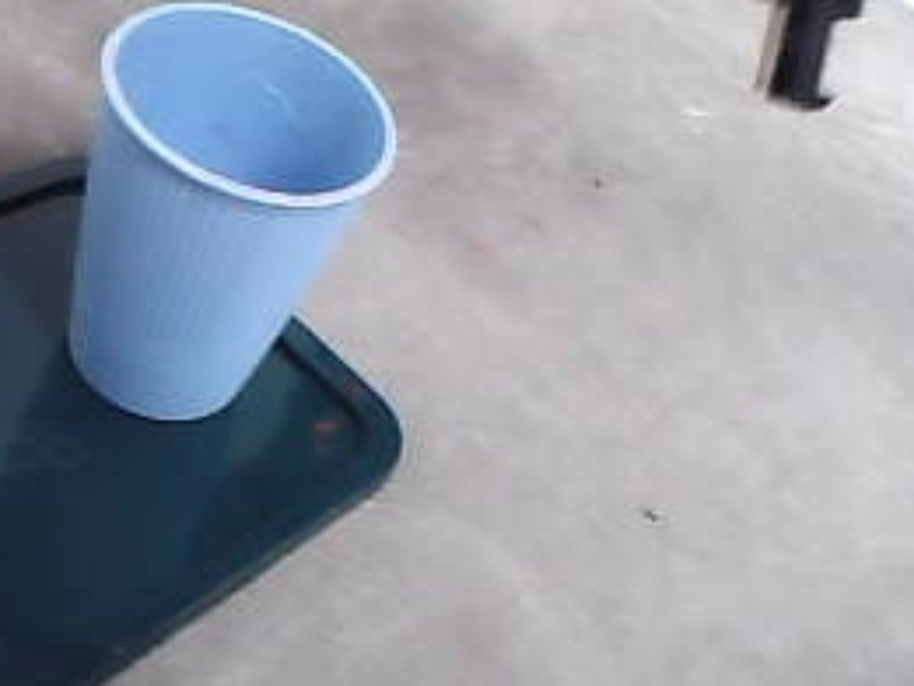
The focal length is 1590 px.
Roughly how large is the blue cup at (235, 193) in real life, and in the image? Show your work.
True size ≈ 12.4 cm
Edge pixels: (207, 414), (259, 15)
Size in the image = √((259 - 207)² + (414 - 15)²) = 402 px
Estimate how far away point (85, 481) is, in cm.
46.6
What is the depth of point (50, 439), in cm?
47.3
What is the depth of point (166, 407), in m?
0.491
